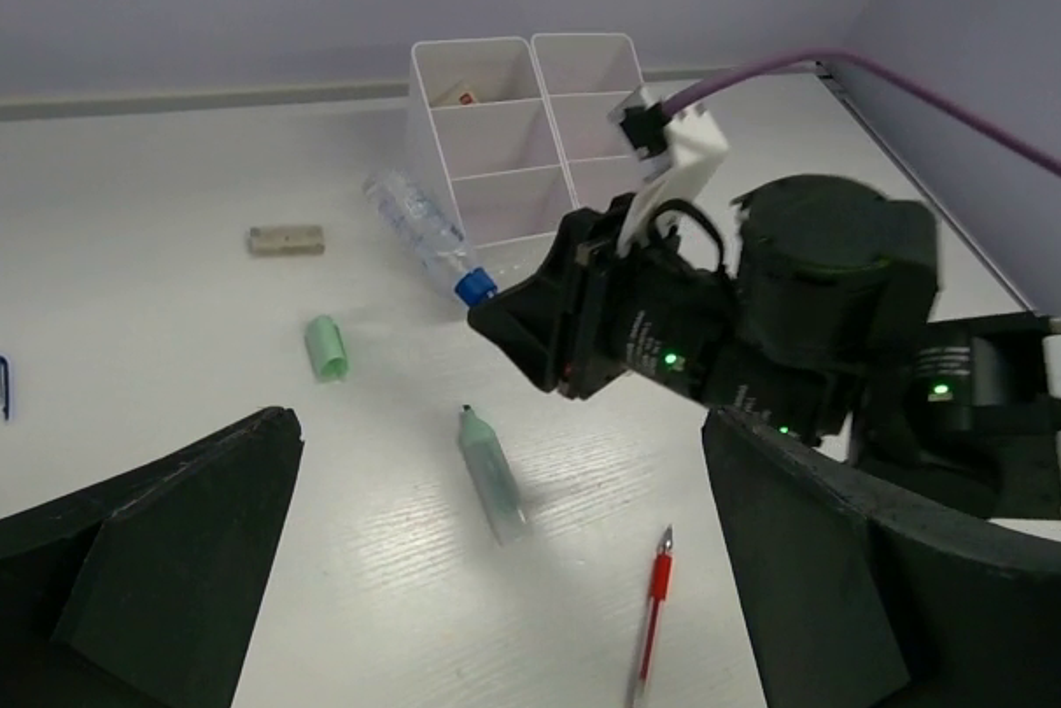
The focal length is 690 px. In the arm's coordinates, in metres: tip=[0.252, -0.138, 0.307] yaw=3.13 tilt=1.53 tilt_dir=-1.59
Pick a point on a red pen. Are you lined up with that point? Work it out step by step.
Red pen: at (659, 579)
Spot straight below the gripper: (401, 683)
Error right in the picture ≈ 0.160 m
Error up in the picture ≈ 0.067 m
Picture right, in the arm's axes = (cos(yaw), sin(yaw)) = (cos(3.13), sin(3.13)) = (-1.000, 0.012)
Picture up, in the arm's axes = (-sin(yaw), cos(yaw)) = (-0.012, -1.000)
Move = error right · picture right + error up · picture up = 0.160 · (-1.000, 0.012) + 0.067 · (-0.012, -1.000) = (-0.161, -0.065) m
Target = tip + move = (0.252, -0.138) + (-0.161, -0.065) = (0.091, -0.203) m
Length of the move = √((-0.161)² + (-0.065)²) = 0.174 m
Lined up (within 0.02 m)? 0.174 ≥ 0.02, so no
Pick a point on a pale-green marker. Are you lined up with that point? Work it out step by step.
Pale-green marker: at (484, 458)
Spot straight below the gripper: (401, 683)
Error right in the picture ≈ 0.040 m
Error up in the picture ≈ 0.138 m
Picture right, in the arm's axes = (cos(yaw), sin(yaw)) = (cos(3.13), sin(3.13)) = (-1.000, 0.012)
Picture up, in the arm's axes = (-sin(yaw), cos(yaw)) = (-0.012, -1.000)
Move = error right · picture right + error up · picture up = 0.040 · (-1.000, 0.012) + 0.138 · (-0.012, -1.000) = (-0.042, -0.138) m
Target = tip + move = (0.252, -0.138) + (-0.042, -0.138) = (0.210, -0.276) m
Length of the move = √((-0.042)² + (-0.138)²) = 0.144 m
Lined up (within 0.02 m)? 0.144 ≥ 0.02, so no
